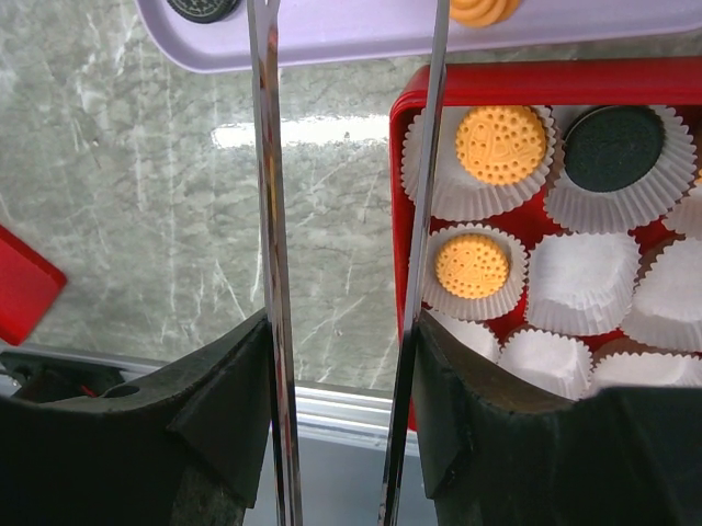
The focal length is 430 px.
Prompt: Is the separation between the black cookie at 615,141 and the tool tip below 20 inches? (Y/N)
Response: Y

Prompt: How far left/right must the TCP travel to sit in line with the orange cookie at 472,265?
Response: The arm's lateral step to align the jaws with the orange cookie at 472,265 is 3.1 inches to the right.

Prompt: Range to the orange cookie at 472,265?
Response: The image puts the orange cookie at 472,265 at a depth of 11.2 inches.

